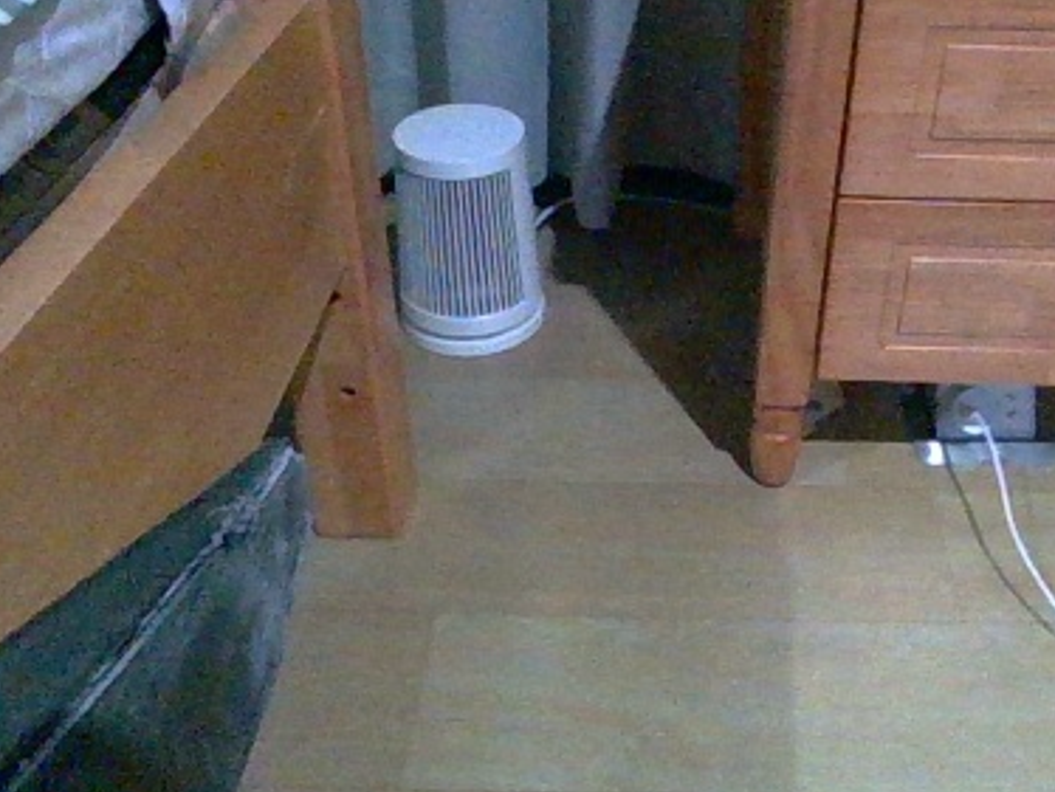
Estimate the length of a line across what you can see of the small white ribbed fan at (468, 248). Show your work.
Actual span ~ 21.4 cm
Opposite edges: (458, 104), (476, 355)
Span in the image = sqrt((476 - 458)**2 + (355 - 104)**2) = 252 px
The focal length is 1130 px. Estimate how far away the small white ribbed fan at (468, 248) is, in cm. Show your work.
Depth = focal length * actual span / span in the image = 1130 * 21.4 / 252 = 96.0 cm
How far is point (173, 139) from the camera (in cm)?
42.9
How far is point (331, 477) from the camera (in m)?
0.753
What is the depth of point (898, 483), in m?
0.859
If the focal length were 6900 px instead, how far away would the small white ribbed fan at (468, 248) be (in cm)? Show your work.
Depth = focal length * actual span / span in the image = 6900 * 21.4 / 252 = 586.0 cm
